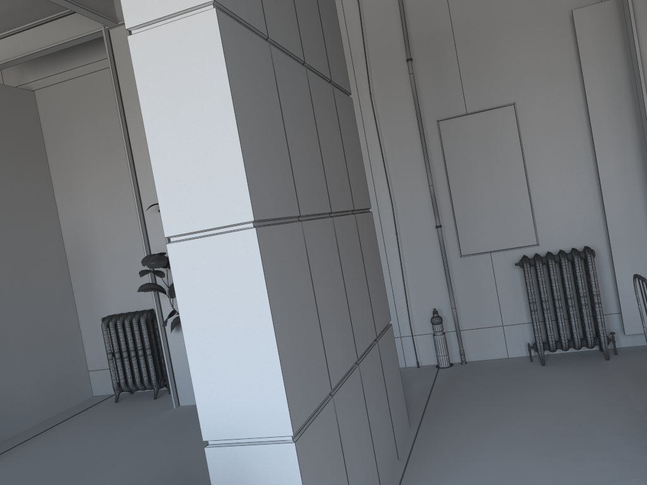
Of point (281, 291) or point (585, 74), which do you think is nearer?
point (281, 291)

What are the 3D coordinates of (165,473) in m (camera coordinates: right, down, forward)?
(-1.14, 1.66, 4.04)

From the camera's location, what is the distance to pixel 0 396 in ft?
18.5

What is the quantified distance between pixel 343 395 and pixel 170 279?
336 cm

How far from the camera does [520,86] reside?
5125 millimetres

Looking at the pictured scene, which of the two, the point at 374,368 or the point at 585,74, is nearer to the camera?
the point at 374,368

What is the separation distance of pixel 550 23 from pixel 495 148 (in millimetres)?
1184

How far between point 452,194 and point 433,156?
407 millimetres

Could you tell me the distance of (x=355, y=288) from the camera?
3.25 m

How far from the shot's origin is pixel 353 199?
11.6 feet

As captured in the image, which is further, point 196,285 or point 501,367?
point 501,367

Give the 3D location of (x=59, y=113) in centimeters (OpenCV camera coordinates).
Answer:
(-314, -153, 665)

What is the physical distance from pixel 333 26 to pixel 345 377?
92.6 inches

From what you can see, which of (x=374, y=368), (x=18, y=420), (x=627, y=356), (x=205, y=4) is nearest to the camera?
(x=205, y=4)

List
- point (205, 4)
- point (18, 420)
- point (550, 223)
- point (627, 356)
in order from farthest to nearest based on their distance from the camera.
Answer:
point (18, 420) > point (550, 223) > point (627, 356) > point (205, 4)

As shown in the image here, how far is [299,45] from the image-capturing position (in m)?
2.98

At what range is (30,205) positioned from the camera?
21.0 feet

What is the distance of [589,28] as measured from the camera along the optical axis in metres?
4.77

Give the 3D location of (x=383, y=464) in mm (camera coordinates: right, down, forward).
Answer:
(348, 1280, 3228)

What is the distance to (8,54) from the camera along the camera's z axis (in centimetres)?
601

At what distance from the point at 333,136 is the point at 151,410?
382cm

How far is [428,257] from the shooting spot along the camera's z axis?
5.50 meters

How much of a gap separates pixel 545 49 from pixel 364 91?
1692 mm
